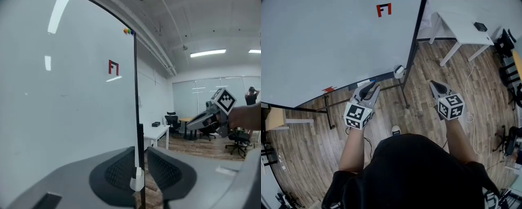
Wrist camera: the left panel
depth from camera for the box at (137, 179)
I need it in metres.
Approx. 0.261 metres
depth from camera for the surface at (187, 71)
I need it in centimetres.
Approx. 291.2 centimetres
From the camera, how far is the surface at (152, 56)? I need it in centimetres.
Approx. 262.5 centimetres
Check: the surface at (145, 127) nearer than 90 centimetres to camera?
No
